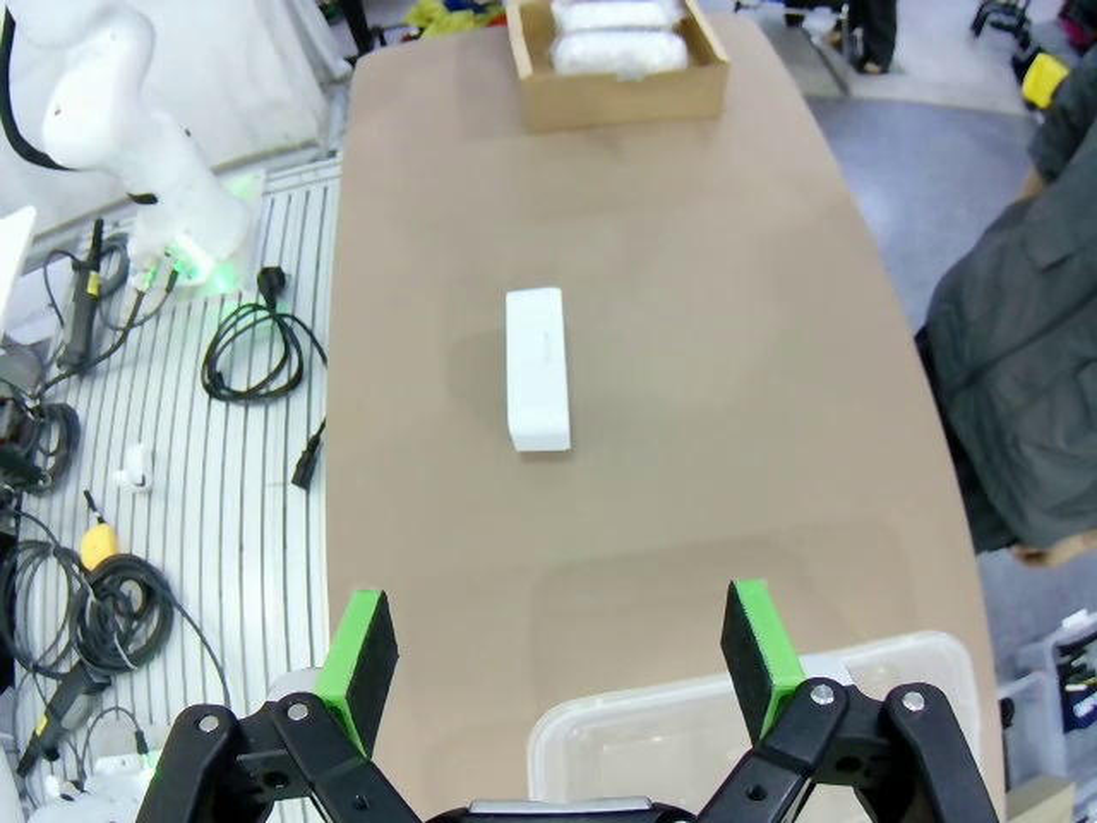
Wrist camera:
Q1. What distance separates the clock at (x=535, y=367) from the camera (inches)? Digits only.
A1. 19.8

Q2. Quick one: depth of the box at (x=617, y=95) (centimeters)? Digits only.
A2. 64.9

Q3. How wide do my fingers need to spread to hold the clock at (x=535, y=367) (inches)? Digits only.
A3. 1.9

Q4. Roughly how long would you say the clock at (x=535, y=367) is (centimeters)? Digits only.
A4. 14.0

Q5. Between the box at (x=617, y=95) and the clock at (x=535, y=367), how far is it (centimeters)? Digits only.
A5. 37.4

